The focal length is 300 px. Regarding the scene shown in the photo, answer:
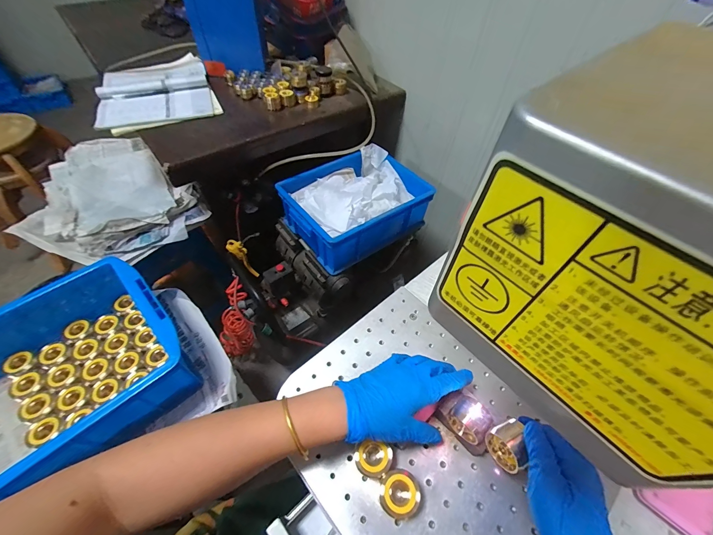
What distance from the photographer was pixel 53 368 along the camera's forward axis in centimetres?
43.1

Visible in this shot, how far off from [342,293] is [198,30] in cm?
80.2

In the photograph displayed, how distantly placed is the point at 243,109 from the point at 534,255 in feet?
2.89

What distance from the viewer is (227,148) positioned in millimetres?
674

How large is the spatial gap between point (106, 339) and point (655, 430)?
60.5 cm

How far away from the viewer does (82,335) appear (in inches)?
18.21

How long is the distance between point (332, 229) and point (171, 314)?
0.37 meters

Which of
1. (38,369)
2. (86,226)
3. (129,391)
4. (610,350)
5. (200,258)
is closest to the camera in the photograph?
(610,350)

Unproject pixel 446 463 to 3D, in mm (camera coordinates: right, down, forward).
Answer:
(103, 222, 344)

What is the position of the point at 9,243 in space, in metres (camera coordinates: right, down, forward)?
(-1.345, -0.093, 1.173)

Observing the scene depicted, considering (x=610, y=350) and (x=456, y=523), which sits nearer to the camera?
(x=610, y=350)

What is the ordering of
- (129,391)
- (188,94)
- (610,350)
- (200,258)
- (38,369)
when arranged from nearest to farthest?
(610,350)
(129,391)
(38,369)
(188,94)
(200,258)

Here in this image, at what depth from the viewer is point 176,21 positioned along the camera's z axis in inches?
45.11

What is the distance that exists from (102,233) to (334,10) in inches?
34.82

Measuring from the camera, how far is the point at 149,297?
443 mm

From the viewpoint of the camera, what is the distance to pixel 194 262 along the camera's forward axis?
97.9 centimetres

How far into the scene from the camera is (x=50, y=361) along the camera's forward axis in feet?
1.45

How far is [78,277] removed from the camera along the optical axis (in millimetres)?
448

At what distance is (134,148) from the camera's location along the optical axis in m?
0.89

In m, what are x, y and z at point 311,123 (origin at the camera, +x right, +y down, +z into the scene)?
(-0.115, -0.371, 0.779)

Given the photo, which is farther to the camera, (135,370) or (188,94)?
(188,94)

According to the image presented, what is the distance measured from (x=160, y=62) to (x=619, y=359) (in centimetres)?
111.1

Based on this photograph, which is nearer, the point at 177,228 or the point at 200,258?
the point at 177,228
